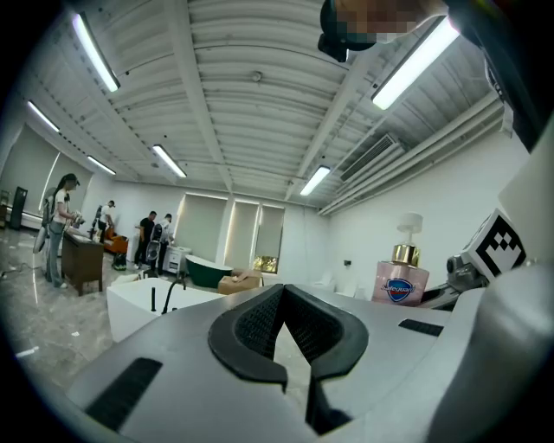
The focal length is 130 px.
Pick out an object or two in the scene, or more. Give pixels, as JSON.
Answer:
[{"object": "bottle", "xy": [399, 281]}]

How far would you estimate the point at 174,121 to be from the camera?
1.46 metres

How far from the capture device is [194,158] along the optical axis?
2485 mm

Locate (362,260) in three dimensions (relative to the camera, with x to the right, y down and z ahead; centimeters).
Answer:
(178.8, 86.3, 248.6)

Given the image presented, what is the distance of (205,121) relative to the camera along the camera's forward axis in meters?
1.45

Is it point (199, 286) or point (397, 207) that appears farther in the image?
point (199, 286)

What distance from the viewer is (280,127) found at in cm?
166.7

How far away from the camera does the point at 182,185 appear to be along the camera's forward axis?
3.48 metres

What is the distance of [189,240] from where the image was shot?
135.54 inches

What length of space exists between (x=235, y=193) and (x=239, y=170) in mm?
1176

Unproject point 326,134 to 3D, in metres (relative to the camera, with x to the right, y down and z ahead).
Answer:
(0.613, -1.123, 1.459)

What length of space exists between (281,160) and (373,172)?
171.6cm

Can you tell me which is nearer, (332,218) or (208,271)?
(208,271)

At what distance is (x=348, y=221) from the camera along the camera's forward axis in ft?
10.58

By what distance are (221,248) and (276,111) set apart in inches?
136.39

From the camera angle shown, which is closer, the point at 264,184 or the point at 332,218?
the point at 264,184

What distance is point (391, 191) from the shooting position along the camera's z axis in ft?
6.59

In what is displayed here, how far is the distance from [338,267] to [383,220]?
171.0 centimetres
